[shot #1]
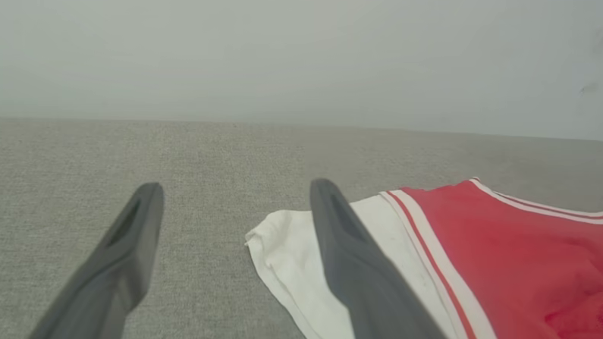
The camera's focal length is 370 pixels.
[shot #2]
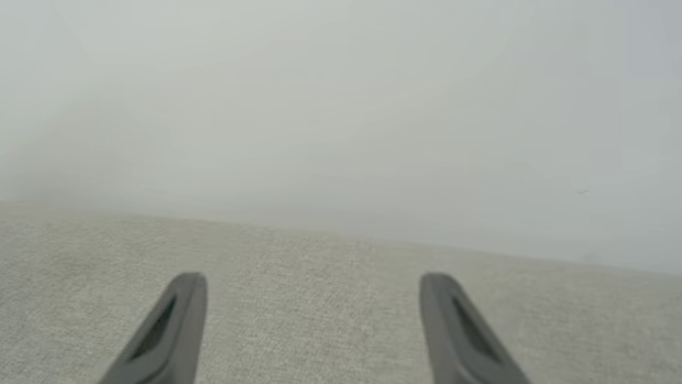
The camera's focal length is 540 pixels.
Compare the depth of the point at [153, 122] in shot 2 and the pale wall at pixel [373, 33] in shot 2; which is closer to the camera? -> pale wall at pixel [373, 33] in shot 2
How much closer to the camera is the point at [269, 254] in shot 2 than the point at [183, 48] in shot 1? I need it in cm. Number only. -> 11.2
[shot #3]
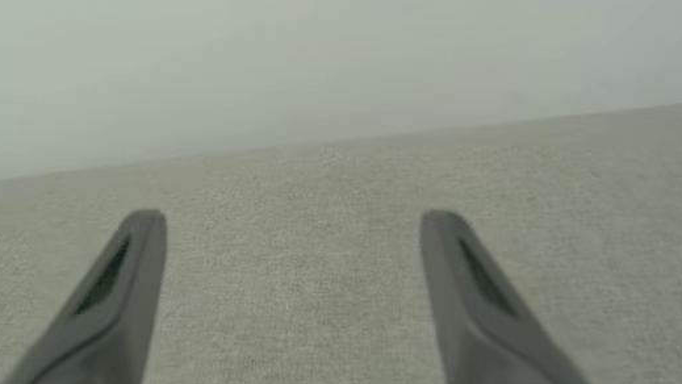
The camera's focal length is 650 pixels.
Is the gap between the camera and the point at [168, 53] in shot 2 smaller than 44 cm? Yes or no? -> no
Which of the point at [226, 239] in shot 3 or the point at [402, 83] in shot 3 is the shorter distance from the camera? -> point at [226, 239] in shot 3
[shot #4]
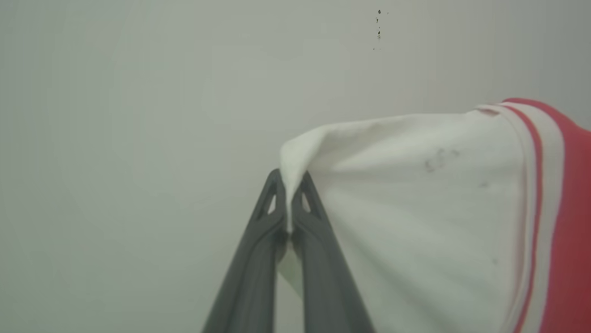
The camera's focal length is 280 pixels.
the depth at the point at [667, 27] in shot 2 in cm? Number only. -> 44.8
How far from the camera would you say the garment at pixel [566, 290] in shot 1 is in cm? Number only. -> 22.6
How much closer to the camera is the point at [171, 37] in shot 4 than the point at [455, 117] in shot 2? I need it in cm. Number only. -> 11.0
